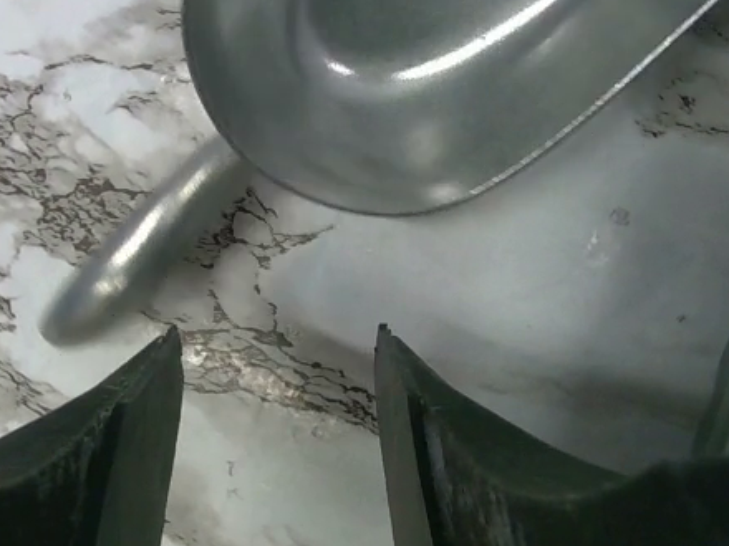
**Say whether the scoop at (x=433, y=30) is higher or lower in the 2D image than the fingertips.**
Higher.

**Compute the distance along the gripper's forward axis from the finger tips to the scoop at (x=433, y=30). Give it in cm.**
About 6.2 cm.

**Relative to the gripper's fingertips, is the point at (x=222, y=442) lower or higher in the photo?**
Lower.

